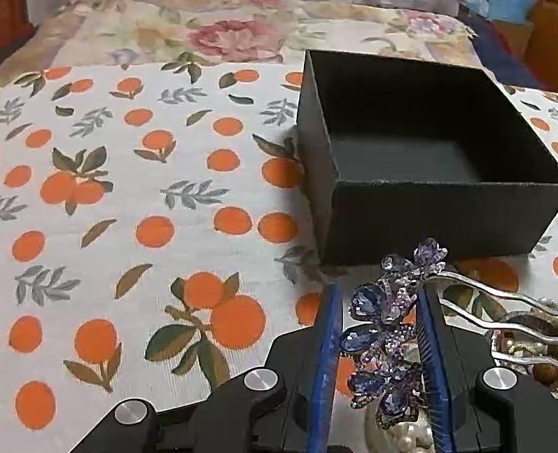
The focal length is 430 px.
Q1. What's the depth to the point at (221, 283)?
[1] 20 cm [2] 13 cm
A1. [1] 20 cm

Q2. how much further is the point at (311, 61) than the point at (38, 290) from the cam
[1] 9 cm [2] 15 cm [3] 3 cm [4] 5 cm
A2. [4] 5 cm

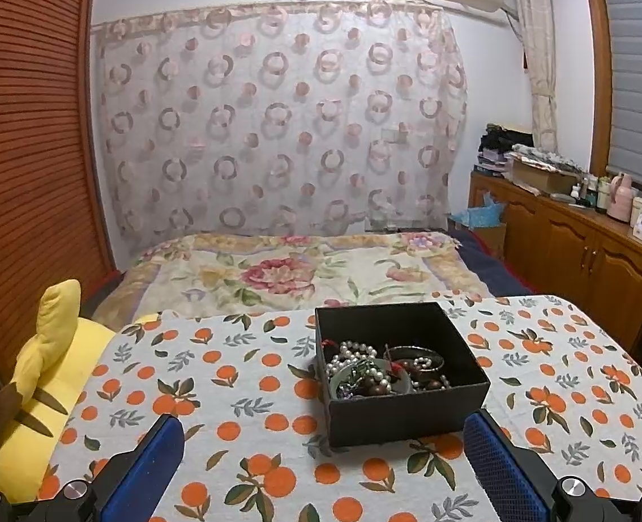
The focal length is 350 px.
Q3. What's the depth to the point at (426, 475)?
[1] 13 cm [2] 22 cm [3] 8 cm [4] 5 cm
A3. [2] 22 cm

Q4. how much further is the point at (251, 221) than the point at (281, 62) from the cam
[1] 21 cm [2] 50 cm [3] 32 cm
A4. [3] 32 cm

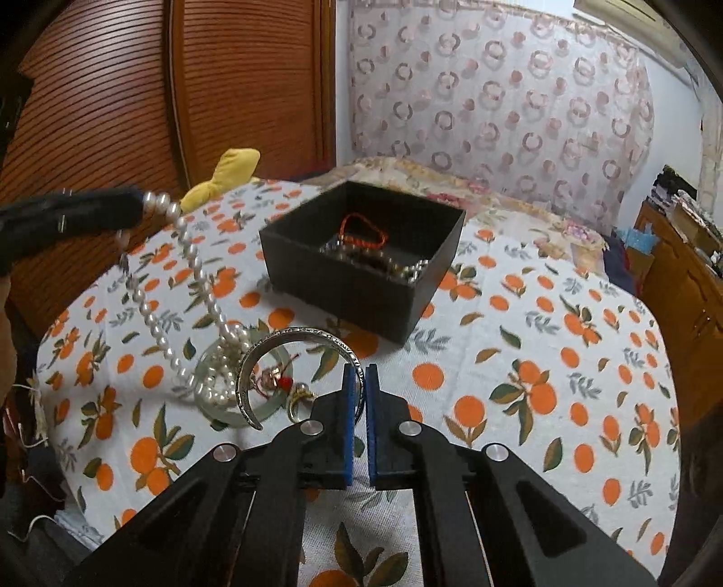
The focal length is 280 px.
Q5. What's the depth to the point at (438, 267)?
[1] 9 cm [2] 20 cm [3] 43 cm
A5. [2] 20 cm

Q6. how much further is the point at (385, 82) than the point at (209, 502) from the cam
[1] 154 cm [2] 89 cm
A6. [1] 154 cm

